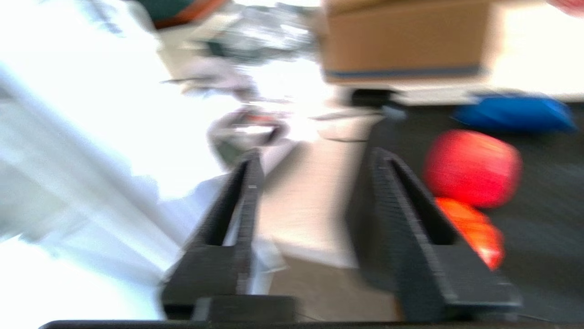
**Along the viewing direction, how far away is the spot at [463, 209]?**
Around 30.9 cm

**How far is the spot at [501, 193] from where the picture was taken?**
Around 30.5 cm

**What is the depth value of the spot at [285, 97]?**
Around 58.7 cm

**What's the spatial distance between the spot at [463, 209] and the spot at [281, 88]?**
Around 39.4 cm

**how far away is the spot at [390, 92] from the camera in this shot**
Around 51.1 cm

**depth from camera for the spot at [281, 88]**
Around 58.2 cm

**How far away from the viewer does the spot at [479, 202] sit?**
Around 31.3 cm

